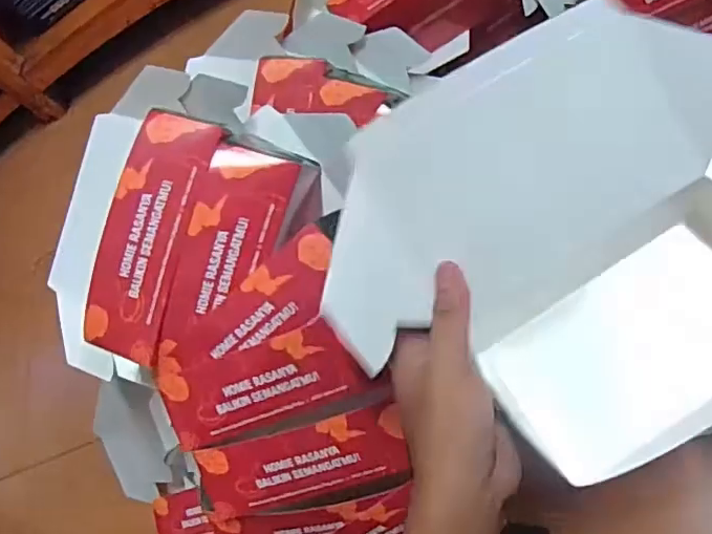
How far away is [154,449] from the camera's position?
2.340 feet

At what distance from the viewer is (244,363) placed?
0.436m

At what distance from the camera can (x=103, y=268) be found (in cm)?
43.1

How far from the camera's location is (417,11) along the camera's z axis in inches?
26.01

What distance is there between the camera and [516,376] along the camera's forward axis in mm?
396

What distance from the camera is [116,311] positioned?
0.437 metres

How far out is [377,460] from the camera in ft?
1.448

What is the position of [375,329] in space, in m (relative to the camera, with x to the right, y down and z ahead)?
(0.010, 0.033, 0.346)

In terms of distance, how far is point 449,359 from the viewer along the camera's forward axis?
32.8 centimetres

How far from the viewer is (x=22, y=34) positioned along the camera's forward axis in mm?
1266
